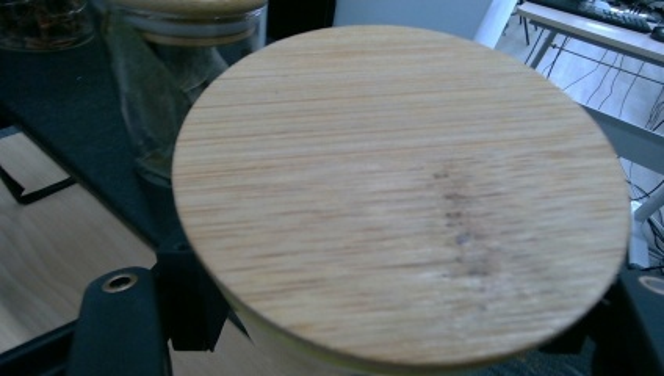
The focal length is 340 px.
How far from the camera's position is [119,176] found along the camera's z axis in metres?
0.161

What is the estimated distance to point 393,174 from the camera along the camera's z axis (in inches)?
1.78

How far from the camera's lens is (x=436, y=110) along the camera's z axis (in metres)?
0.053

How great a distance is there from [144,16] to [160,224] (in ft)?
0.265

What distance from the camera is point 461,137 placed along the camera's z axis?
1.94 inches

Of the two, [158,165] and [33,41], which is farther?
[33,41]

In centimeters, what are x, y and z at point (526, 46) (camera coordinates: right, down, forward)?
(184.4, -133.0, 318.3)

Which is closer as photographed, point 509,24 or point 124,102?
point 124,102

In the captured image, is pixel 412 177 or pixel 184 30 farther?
pixel 184 30

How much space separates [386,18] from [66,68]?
1624 mm

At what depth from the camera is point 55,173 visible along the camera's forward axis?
0.429 meters

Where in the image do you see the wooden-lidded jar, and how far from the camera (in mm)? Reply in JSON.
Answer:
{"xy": [400, 195], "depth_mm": 43}

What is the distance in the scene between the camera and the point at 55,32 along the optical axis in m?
0.224

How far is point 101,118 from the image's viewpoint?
0.617 feet

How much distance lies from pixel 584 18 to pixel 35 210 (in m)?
1.600

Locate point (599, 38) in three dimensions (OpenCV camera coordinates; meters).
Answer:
(0.855, -0.476, 1.079)

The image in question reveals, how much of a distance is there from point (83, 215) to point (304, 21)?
1531mm

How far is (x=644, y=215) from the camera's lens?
1.564 meters
